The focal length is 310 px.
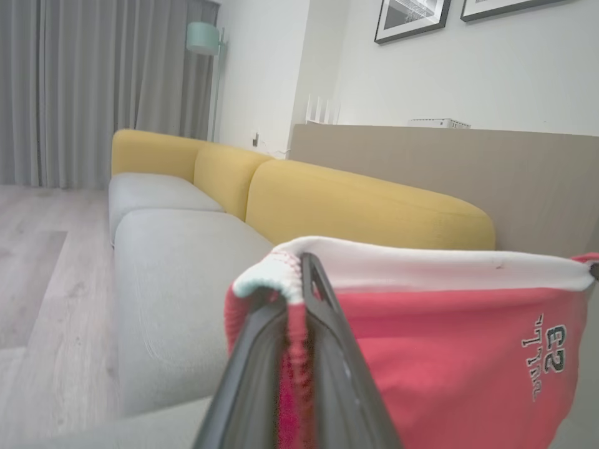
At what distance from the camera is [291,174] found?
1.336 m

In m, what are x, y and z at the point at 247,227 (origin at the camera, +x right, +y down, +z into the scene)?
(-0.243, 0.014, 1.423)

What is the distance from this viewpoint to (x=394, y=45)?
1618mm

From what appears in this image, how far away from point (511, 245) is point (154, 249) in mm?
1068

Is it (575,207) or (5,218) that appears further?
(5,218)

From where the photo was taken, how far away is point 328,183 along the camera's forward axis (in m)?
1.109

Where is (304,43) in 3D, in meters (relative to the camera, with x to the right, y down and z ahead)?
(0.031, -1.066, 1.820)

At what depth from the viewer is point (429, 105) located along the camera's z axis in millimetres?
1431

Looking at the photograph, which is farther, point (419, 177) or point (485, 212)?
point (419, 177)

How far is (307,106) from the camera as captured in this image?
75.70 inches

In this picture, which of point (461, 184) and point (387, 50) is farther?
point (387, 50)

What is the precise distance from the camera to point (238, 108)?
2.711 metres

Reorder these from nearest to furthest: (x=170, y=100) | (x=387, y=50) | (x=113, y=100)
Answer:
(x=387, y=50)
(x=113, y=100)
(x=170, y=100)

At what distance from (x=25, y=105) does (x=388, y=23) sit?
10.354 feet

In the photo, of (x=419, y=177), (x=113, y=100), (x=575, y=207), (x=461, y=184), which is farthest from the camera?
(x=113, y=100)

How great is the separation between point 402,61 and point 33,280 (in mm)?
2031

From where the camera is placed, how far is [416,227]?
76.9 cm

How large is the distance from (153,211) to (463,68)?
4.865ft

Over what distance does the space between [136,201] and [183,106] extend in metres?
2.253

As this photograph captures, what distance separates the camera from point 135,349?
0.579 metres

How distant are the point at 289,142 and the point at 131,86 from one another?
2.216 meters

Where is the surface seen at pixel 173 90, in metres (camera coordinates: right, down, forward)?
(-1.371, -1.461, 3.309)

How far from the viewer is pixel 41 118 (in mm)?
2766
